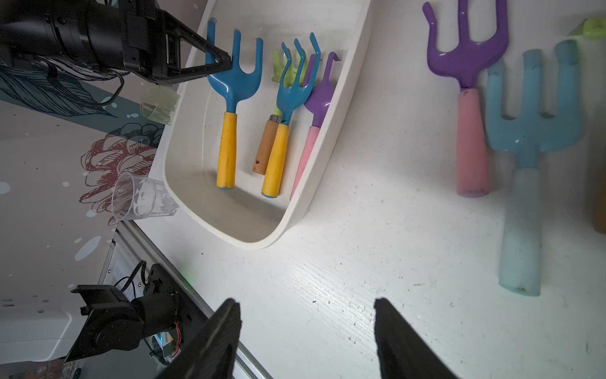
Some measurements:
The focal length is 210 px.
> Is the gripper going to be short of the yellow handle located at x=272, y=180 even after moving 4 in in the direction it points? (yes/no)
Yes
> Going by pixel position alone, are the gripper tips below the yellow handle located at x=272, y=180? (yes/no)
Yes
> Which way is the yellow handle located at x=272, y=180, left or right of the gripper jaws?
Left
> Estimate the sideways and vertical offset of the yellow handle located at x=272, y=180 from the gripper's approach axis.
1.8 in left / 1.6 in down
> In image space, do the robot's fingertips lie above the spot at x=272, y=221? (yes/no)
No
